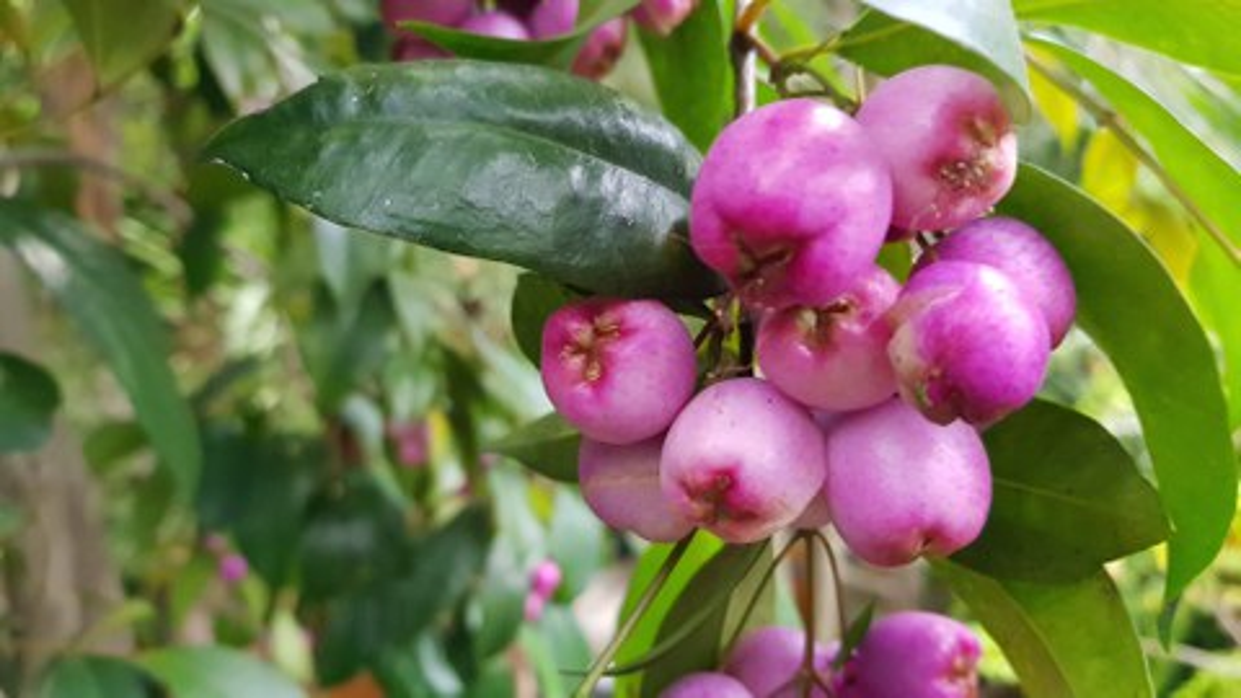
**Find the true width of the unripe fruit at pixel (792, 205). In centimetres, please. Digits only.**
2.1

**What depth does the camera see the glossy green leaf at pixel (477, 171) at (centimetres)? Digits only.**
22.5

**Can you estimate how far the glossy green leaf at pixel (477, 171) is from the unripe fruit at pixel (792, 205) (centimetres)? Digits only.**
3.5

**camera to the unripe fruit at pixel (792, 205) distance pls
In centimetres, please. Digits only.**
21.2

